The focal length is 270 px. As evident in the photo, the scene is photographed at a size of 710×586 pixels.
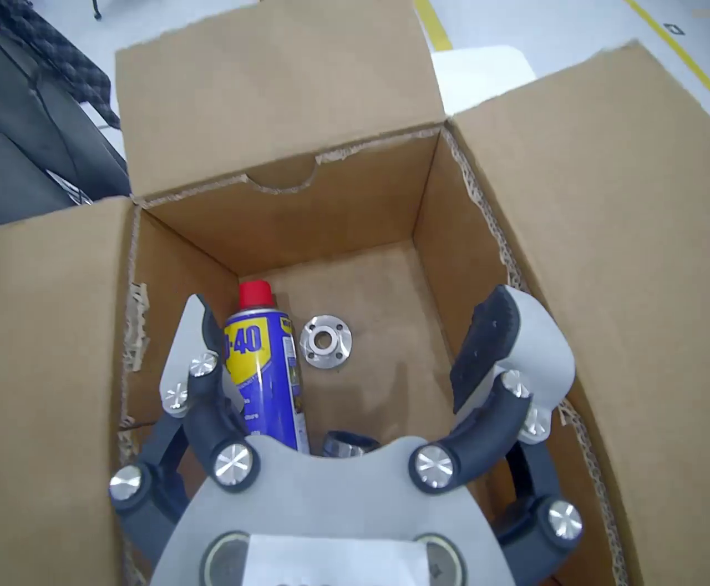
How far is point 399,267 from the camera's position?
11.68 inches

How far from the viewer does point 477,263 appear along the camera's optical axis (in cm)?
16.6

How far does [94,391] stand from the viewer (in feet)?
0.449

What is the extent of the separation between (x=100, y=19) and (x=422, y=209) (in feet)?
9.855

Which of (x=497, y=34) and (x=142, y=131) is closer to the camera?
(x=142, y=131)

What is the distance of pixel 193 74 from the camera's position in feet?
0.588

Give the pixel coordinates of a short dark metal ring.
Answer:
[351,444]

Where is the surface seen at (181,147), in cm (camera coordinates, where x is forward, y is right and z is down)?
(18.1, -11.2, -9.6)

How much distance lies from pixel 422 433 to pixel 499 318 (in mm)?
205

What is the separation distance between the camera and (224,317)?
26.8 cm

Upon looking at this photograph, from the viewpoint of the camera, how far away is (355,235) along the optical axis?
0.277 metres

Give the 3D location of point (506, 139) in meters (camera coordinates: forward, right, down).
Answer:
(0.149, 0.098, -0.086)

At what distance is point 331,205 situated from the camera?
0.226 meters

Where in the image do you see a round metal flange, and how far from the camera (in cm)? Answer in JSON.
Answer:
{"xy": [327, 340], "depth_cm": 28.2}

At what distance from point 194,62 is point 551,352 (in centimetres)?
26.5

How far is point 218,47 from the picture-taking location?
17.8cm

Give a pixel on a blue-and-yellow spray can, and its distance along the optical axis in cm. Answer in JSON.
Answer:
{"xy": [260, 367], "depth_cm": 22.3}

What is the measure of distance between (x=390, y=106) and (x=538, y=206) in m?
0.112

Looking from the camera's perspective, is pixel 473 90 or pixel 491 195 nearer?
pixel 491 195

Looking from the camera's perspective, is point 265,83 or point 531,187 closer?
point 531,187
